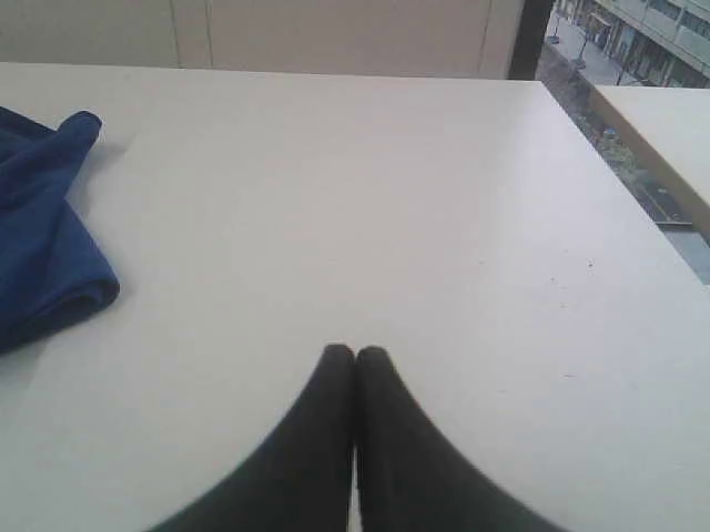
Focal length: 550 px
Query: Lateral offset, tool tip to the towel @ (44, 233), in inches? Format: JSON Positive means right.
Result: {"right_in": -8.3}
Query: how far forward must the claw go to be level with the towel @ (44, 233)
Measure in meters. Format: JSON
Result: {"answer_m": 0.261}
